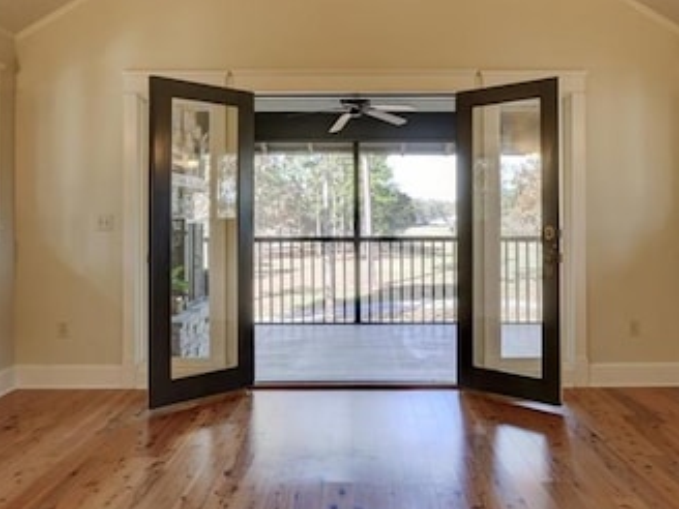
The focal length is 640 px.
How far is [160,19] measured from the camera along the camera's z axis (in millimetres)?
4240

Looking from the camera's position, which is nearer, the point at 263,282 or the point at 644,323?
the point at 644,323

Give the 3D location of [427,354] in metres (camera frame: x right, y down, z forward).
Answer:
(0.73, 0.81, 5.34)

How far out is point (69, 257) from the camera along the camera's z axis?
4330mm

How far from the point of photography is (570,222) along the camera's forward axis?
4.22m

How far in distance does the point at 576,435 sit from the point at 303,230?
4.68 m

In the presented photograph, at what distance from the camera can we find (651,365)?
4.28 metres

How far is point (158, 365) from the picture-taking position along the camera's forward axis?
153 inches

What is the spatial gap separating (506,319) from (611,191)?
1122mm

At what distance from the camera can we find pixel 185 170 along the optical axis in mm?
4057

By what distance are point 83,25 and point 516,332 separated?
3.50 m

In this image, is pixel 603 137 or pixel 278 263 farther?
pixel 278 263

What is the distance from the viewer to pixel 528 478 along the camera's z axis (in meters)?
2.85

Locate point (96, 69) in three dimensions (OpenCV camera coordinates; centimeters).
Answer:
(-163, -125, 425)

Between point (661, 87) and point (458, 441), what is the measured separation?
107 inches

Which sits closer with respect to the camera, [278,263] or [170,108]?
[170,108]

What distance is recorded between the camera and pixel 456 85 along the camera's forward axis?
4185mm

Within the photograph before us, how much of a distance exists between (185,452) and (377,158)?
508cm

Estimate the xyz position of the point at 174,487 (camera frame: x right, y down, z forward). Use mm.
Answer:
(-696, 980, 2819)

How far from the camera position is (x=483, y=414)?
378 centimetres

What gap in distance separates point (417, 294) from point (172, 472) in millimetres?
4888
